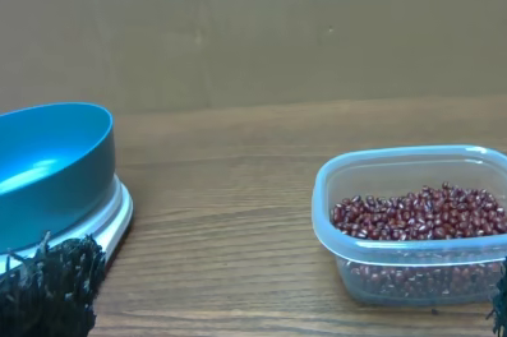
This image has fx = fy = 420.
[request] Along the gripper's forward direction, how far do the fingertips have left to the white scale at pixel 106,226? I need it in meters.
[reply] 0.218 m
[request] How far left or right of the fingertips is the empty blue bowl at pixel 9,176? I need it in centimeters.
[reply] left 29.5 cm
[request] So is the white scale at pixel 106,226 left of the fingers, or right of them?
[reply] left
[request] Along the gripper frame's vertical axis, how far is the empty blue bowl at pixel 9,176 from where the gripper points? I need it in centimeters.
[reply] down 15.8 cm
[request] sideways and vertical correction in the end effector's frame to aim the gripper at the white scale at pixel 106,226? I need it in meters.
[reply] left 0.178 m, then down 0.175 m
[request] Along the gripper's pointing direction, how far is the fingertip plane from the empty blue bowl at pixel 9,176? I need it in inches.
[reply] 10.6 in
